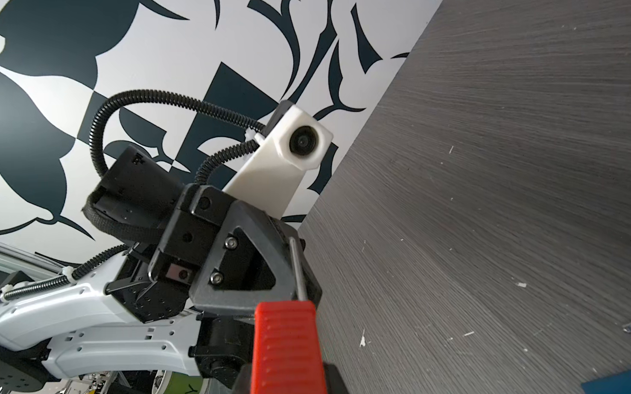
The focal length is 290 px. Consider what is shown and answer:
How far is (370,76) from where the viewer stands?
63.7cm

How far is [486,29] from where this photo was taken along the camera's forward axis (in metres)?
0.424

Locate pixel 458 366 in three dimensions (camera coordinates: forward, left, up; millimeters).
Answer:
(252, -122, -138)

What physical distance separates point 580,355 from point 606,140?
6.12 inches

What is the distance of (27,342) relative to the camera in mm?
295

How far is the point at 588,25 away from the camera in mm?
308

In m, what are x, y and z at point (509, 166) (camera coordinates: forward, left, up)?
(0.303, -0.188, 0.027)

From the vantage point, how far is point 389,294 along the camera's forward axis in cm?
34.8

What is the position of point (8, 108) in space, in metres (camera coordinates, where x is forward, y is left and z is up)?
(0.470, 0.545, 0.149)

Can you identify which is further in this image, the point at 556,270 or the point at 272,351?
the point at 556,270

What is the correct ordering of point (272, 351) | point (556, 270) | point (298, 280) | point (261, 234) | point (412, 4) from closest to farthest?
point (272, 351)
point (298, 280)
point (261, 234)
point (556, 270)
point (412, 4)

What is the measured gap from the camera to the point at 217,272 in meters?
0.167

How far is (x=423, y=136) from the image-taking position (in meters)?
0.430

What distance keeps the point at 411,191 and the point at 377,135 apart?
16.5 cm

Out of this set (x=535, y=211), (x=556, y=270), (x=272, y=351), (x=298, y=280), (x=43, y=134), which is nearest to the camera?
(x=272, y=351)

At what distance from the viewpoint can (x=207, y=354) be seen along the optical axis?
13.60 inches

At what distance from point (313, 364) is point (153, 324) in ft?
1.216

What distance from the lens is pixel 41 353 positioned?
0.314m

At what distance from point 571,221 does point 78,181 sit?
742mm

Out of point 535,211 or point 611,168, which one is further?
point 535,211

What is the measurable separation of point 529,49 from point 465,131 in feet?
0.317

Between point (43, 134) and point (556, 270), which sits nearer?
point (556, 270)

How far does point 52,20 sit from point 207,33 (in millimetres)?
244
